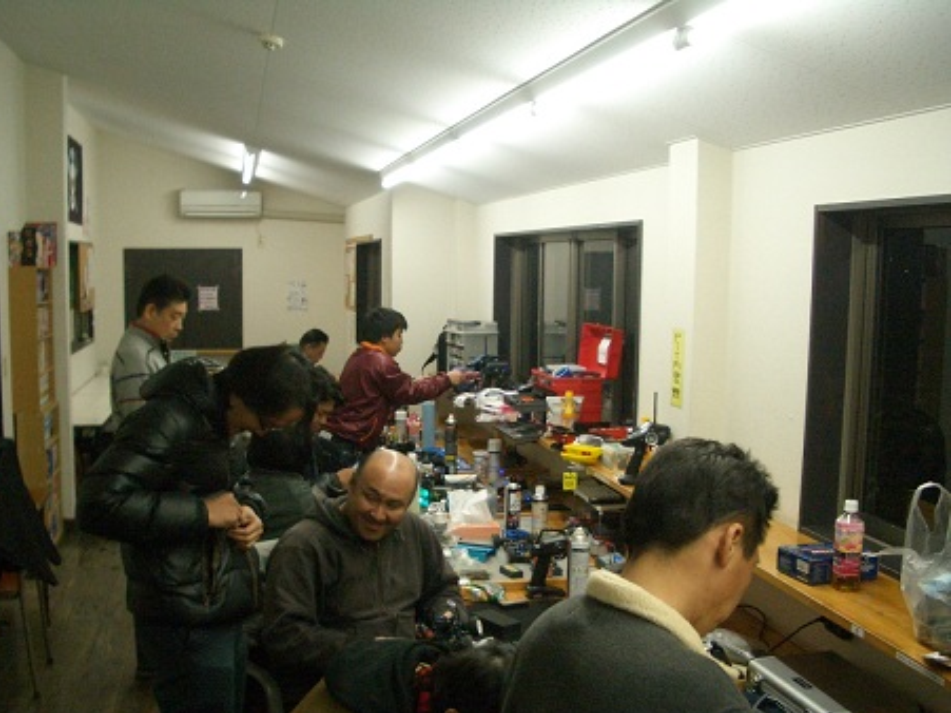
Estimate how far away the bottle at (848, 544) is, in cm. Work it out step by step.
Opposite edges: (852, 499), (844, 590)
True size: about 20.4 cm
Size in pixels = sqrt((852 - 844)^2 + (590 - 499)^2) = 91 px
Focal length: about 1090 px
Distance = focal length * true size / size in pixels = 1090 * 20.4 / 91 = 244.4 cm
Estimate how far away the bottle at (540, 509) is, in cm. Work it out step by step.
Opposite edges: (540, 484), (538, 534)
True size: about 19.8 cm
Size in pixels = sqrt((540 - 538)^2 + (534 - 484)^2) = 50 px
Distance = focal length * true size / size in pixels = 1090 * 19.8 / 50 = 431.6 cm
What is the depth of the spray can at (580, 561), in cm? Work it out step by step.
Opposite edges: (579, 526), (578, 594)
True size: about 19.1 cm
Size in pixels = sqrt((579 - 578)^2 + (594 - 526)^2) = 68 px
Distance = focal length * true size / size in pixels = 1090 * 19.1 / 68 = 306.2 cm
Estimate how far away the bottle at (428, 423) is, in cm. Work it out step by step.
Opposite edges: (428, 401), (428, 450)
True size: about 24.6 cm
Size in pixels = 450 - 401 = 49 px
Distance = focal length * true size / size in pixels = 1090 * 24.6 / 49 = 547.2 cm
